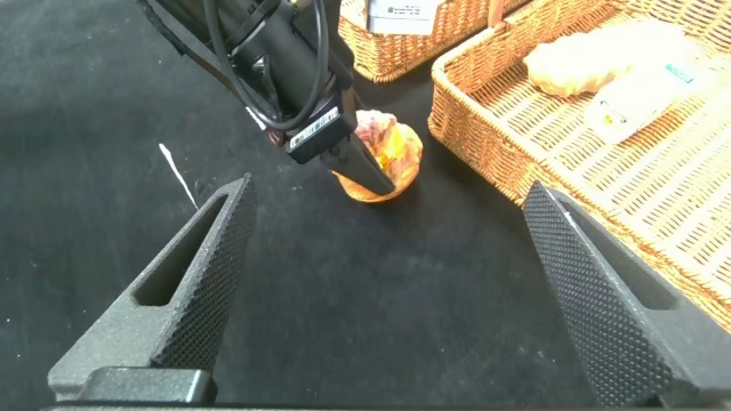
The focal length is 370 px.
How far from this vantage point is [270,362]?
27.6 cm

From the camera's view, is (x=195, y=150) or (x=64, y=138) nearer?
(x=195, y=150)

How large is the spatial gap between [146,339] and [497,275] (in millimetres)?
269

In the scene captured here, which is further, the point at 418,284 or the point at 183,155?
the point at 183,155

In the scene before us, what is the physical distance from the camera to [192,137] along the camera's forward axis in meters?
0.402

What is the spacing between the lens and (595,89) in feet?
1.217

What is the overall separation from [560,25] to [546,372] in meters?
0.375

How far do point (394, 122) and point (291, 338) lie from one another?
0.617 feet

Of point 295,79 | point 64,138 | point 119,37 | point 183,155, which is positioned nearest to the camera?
point 295,79

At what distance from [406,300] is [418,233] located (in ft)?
0.197

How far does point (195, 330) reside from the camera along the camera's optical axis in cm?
8.2

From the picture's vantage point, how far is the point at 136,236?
34.3 centimetres

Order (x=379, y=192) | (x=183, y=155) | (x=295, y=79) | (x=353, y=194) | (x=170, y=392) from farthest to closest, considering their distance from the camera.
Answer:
(x=183, y=155)
(x=353, y=194)
(x=379, y=192)
(x=295, y=79)
(x=170, y=392)

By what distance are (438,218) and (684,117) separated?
0.886 ft

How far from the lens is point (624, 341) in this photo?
0.256ft

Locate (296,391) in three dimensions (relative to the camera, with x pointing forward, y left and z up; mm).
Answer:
(265, 48, -130)

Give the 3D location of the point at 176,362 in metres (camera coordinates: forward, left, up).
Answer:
(0.074, 0.038, -0.031)

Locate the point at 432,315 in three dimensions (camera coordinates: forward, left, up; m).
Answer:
(0.283, -0.053, -0.081)

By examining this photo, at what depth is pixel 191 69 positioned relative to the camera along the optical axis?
463 millimetres

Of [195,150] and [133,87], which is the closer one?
[195,150]

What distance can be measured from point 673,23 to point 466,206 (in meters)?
0.340

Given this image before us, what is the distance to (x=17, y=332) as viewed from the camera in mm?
304

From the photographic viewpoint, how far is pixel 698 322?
2.93 inches
